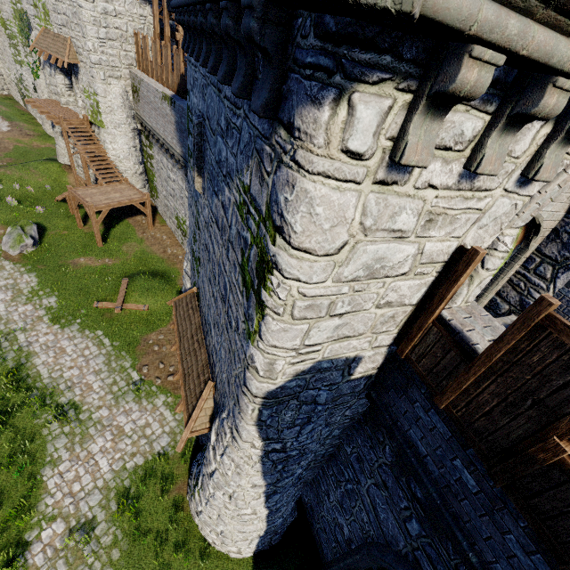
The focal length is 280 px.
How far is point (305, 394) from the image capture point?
5.30 m

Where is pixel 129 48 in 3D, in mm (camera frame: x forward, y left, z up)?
(19969, 10889, 16568)

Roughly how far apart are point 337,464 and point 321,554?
173 inches

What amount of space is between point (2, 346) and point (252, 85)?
17.8 m

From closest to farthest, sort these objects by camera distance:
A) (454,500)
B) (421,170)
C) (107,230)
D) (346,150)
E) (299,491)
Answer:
(346,150)
(421,170)
(454,500)
(299,491)
(107,230)

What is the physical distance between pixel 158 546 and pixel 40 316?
512 inches

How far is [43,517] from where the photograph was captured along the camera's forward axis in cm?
970

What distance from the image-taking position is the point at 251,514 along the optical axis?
8.02m

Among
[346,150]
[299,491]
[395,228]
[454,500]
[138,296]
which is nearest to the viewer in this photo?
[346,150]

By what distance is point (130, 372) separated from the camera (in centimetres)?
1419

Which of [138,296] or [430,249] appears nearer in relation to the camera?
[430,249]

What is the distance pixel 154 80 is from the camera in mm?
18703

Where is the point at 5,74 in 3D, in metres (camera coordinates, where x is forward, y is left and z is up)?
(38.56, 37.78, 28.50)

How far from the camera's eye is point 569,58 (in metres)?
2.08

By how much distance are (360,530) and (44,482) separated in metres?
11.1

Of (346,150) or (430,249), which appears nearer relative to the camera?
(346,150)

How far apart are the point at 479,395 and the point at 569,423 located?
3.07ft

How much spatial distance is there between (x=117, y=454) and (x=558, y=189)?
15.2 m

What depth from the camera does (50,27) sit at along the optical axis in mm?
20609

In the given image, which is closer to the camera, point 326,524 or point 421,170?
point 421,170

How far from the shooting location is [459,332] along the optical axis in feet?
14.0

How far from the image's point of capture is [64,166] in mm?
27359

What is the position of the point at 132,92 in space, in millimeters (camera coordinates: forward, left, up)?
(21328, 11431, 14430)
